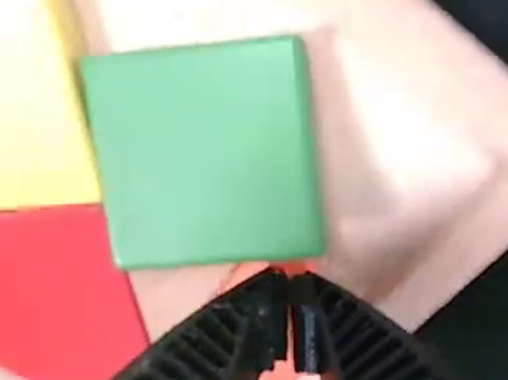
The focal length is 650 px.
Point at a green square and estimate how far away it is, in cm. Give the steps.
Pixel: (202, 152)
Edges: (191, 44), (215, 263)
Size in pixels = √((215 - 191)² + (263 - 44)²) = 220 px
Physical size ≈ 4.1 cm
Distance = focal length × physical size / size in pixels = 650 × 4.1 / 220 = 12.1 cm
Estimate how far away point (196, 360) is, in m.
0.102
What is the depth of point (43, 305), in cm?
13.8
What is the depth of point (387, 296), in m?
0.137
